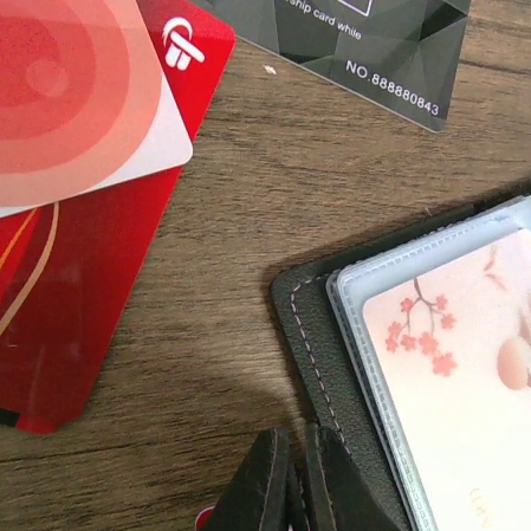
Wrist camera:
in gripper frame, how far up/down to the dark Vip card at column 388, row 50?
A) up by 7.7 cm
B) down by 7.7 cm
A)
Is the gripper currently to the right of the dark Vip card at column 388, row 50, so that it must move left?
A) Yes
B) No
B)
